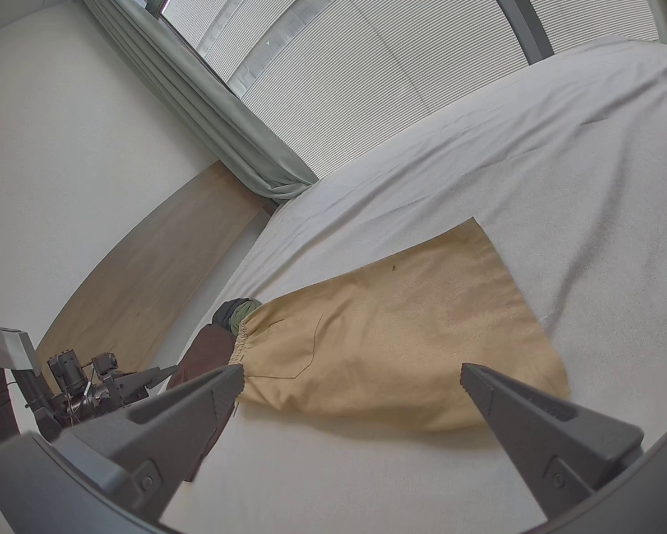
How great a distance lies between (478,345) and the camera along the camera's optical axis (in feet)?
0.596

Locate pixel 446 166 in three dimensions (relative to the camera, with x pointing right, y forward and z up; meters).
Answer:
(0.245, 0.446, 0.217)

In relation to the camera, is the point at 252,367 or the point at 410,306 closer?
the point at 410,306

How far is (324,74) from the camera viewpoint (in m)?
0.914

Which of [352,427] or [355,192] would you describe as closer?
[352,427]

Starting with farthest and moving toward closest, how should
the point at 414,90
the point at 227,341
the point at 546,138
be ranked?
the point at 414,90
the point at 227,341
the point at 546,138

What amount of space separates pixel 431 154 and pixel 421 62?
0.659m

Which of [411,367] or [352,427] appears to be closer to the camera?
[411,367]

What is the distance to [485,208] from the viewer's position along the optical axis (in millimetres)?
298

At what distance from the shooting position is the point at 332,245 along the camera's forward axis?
0.557 meters

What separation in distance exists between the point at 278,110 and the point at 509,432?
1.421m

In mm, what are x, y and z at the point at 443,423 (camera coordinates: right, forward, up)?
(87, 160, -129)

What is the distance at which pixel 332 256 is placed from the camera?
52.7 centimetres

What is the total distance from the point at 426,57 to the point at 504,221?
997 millimetres

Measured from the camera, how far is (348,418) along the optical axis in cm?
24.5

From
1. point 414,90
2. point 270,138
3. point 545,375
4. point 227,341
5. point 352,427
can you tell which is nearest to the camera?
point 545,375

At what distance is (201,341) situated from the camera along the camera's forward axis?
567 millimetres

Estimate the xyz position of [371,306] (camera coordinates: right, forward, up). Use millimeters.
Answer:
(51, 309, -54)

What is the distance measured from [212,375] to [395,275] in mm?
283

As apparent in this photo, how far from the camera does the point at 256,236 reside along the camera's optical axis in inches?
52.73

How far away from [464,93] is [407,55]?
314mm

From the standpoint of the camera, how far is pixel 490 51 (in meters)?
0.625

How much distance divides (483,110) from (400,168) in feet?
1.059
